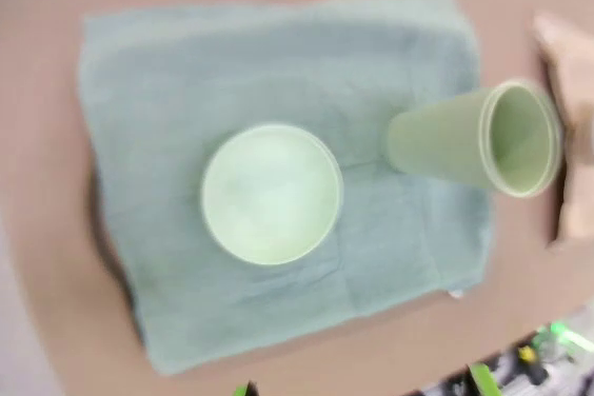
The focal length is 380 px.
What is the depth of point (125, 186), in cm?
30.2
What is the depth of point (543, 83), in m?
0.485
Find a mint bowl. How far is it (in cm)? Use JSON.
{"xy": [272, 194], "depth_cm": 34.3}
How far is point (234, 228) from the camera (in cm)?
32.7
